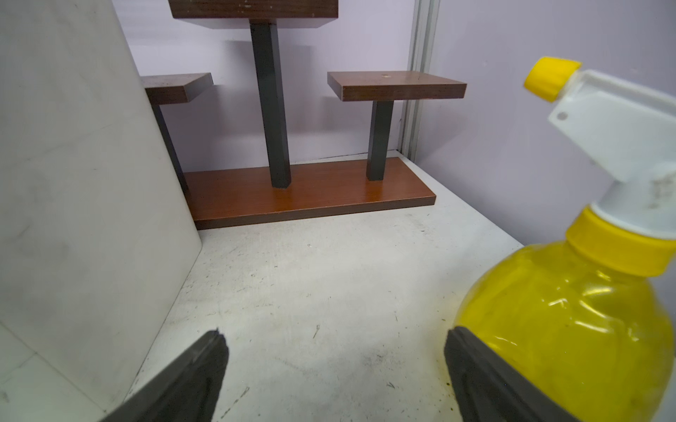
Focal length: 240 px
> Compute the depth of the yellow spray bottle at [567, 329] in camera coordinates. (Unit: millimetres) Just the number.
109
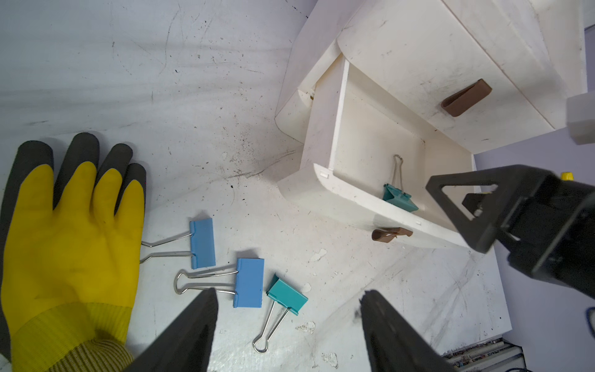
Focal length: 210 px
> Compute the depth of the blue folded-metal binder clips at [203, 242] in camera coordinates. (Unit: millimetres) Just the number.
242
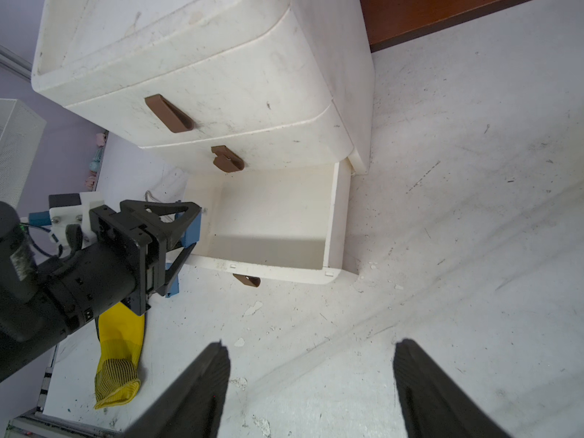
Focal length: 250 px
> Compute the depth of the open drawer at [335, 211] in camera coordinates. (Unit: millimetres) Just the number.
268
